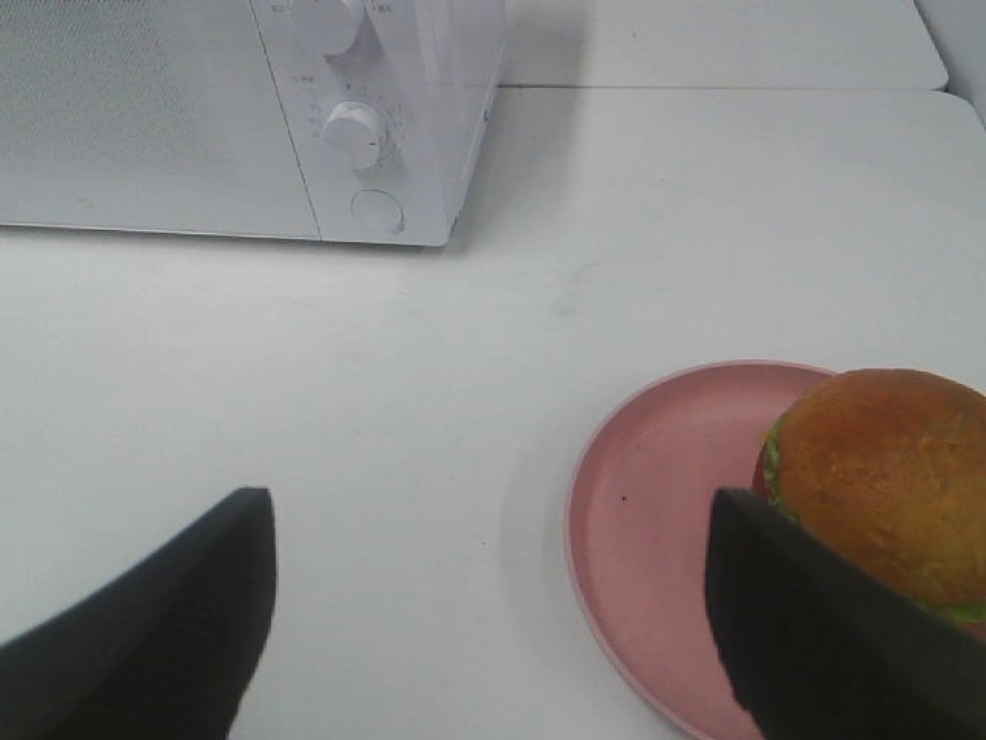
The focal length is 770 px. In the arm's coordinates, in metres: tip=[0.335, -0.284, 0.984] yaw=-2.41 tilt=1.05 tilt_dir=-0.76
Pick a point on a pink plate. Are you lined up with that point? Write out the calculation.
Pink plate: pixel (663, 511)
Spot straight below the gripper: below the image
Offset right in the image ≈ 0.060 m
Offset up in the image ≈ 0.131 m
Image right, in the arm's axes = (cos(yaw), sin(yaw)) = (cos(-2.41), sin(-2.41)) = (-0.744, -0.668)
Image up, in the arm's axes = (-sin(yaw), cos(yaw)) = (0.668, -0.744)
Move = offset right × image right + offset up × image up = 0.060 × (-0.744, -0.668) + 0.131 × (0.668, -0.744) = (0.043, -0.138) m
Target = tip + move = (0.335, -0.284) + (0.043, -0.138) = (0.378, -0.422) m
Length of the move = √(0.043² + (-0.138)²) = 0.145 m
Lined up (within 0.02 m)? 0.145 ≥ 0.02, so no
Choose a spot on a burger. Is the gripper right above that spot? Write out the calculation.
Burger: pixel (886, 480)
Spot straight below the gripper: below the image
Offset right in the image ≈ 0.136 m
Offset up in the image ≈ 0.096 m
Image right, in the arm's axes = (cos(yaw), sin(yaw)) = (cos(-2.41), sin(-2.41)) = (-0.744, -0.668)
Image up, in the arm's axes = (-sin(yaw), cos(yaw)) = (0.668, -0.744)
Move = offset right × image right + offset up × image up = 0.136 × (-0.744, -0.668) + 0.096 × (0.668, -0.744) = (-0.037, -0.162) m
Target = tip + move = (0.335, -0.284) + (-0.037, -0.162) = (0.298, -0.446) m
Length of the move = √((-0.037)² + (-0.162)²) = 0.166 m
Lined up (within 0.02 m)? 0.166 ≥ 0.02, so no
